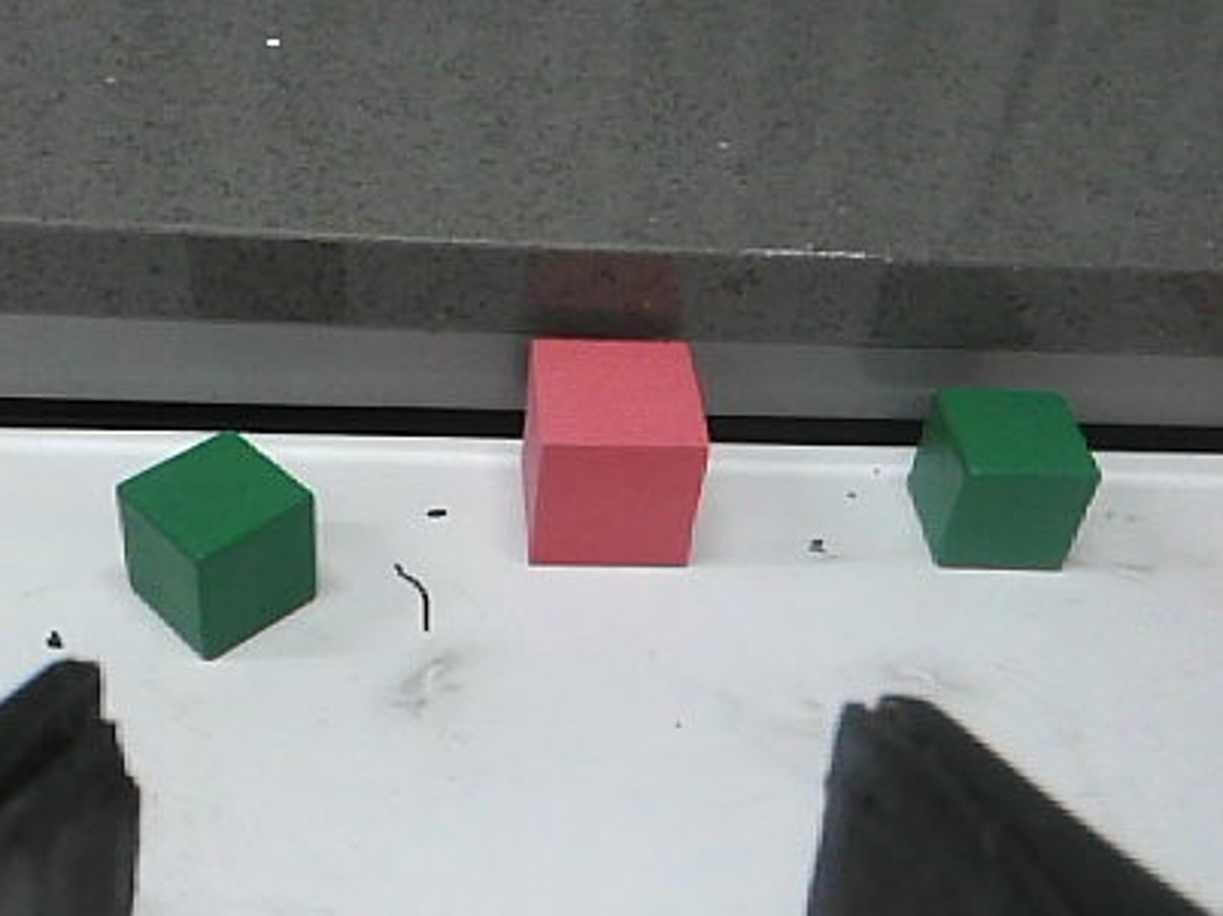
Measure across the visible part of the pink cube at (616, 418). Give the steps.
Physical span ≈ 8.1 cm
Edges: (616, 341), (616, 562)
Span in the image = 562 - 341 = 221 px
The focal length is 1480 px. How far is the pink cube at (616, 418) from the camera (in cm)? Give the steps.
Distance = focal length · physical span / span in the image = 1480 · 8.1 / 221 = 54.2 cm
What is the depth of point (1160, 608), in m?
0.549
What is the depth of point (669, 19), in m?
0.690
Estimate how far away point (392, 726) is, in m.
0.487
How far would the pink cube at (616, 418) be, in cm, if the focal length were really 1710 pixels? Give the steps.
Distance = focal length · physical span / span in the image = 1710 · 8.1 / 221 = 62.7 cm
